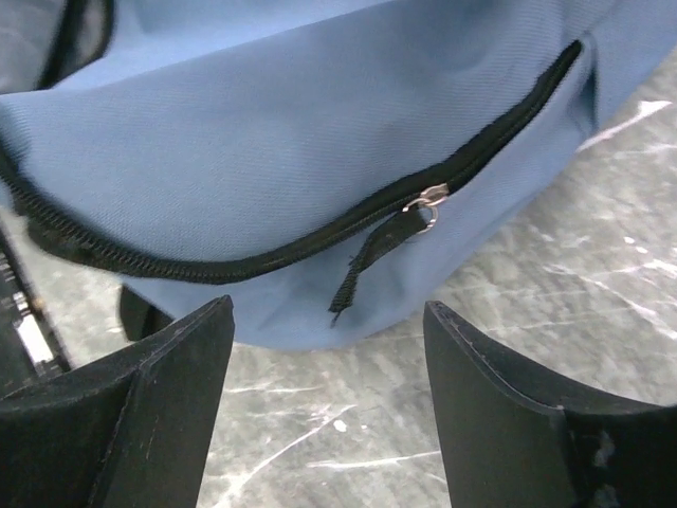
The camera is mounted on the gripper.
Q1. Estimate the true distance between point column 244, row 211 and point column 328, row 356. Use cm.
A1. That's roughly 17.8 cm.

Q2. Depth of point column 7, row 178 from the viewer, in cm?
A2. I'd say 13.1 cm.

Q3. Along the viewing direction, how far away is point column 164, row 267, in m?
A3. Close to 0.137 m.

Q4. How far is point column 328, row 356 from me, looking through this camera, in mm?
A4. Its depth is about 297 mm.

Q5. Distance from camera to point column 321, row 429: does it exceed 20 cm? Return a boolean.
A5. true

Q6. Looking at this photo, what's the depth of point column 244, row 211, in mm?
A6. Point column 244, row 211 sits about 139 mm away.

